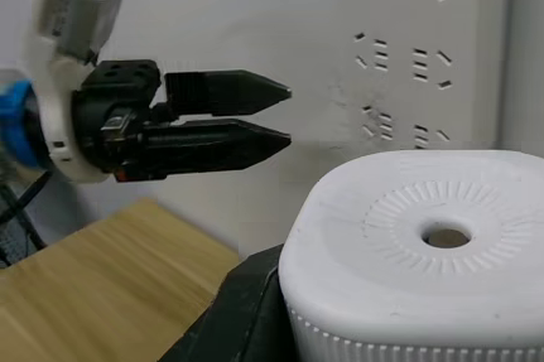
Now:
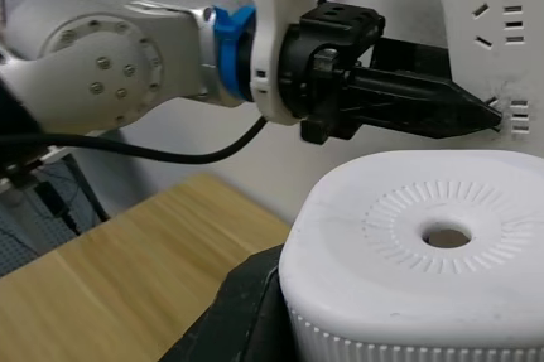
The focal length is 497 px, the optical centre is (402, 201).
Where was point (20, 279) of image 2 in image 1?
out of view
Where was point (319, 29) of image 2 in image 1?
moved
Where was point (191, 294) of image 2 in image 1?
[129, 324]
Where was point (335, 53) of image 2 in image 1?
moved
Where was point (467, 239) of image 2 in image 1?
moved
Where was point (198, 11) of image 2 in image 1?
moved
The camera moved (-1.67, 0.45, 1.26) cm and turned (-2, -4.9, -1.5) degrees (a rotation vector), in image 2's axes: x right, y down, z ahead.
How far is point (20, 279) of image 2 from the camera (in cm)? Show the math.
Match in image 1: out of view, so can't triangulate
Depth ≈ 53.8 cm
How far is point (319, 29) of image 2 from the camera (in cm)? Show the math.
Match in image 1: it moved, so can't triangulate
Depth ≈ 22.9 cm
